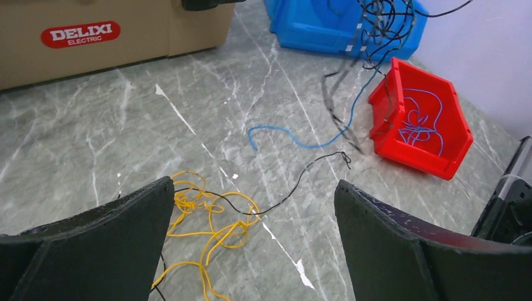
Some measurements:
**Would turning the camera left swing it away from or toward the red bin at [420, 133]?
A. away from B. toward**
A

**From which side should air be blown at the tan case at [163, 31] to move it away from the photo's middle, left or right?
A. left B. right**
B

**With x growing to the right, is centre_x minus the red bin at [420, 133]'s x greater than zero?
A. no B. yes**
A

